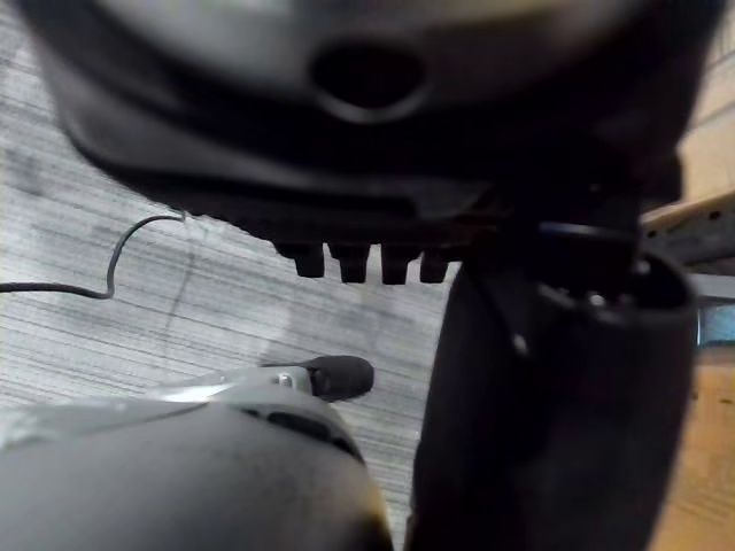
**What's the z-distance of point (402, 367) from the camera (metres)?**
0.662 m.

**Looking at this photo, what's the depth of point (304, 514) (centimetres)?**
9.7 cm.

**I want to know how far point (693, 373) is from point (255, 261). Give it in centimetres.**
62.8 cm.

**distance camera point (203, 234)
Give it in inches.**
23.4 in.

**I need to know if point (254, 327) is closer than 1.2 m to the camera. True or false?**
True.

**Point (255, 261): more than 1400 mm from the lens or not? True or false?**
False.

